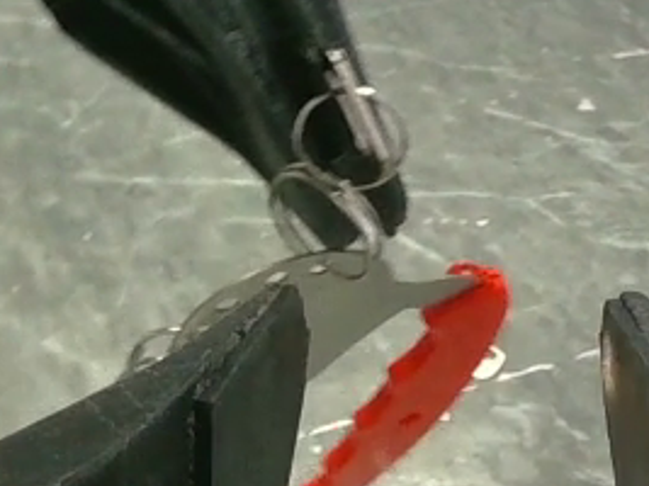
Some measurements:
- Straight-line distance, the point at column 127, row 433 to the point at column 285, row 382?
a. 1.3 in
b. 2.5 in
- a
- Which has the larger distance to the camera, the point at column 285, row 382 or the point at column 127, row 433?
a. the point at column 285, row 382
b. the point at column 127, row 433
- a
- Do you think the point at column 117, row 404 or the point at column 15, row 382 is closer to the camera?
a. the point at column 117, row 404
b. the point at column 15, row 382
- a
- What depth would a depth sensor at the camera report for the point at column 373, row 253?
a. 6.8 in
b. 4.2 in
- a
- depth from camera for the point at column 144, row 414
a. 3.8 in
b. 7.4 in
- a
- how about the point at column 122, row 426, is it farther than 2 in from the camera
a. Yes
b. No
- a
